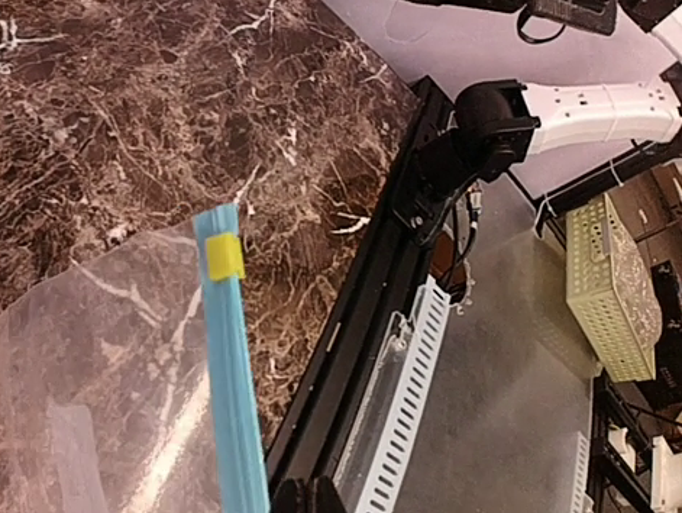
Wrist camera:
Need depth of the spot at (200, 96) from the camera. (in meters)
0.393

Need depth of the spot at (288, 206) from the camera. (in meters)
0.415

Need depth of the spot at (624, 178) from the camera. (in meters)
0.686

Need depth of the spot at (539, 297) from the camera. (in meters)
0.675

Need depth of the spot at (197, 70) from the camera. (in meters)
0.401

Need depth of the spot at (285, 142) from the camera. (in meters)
0.442

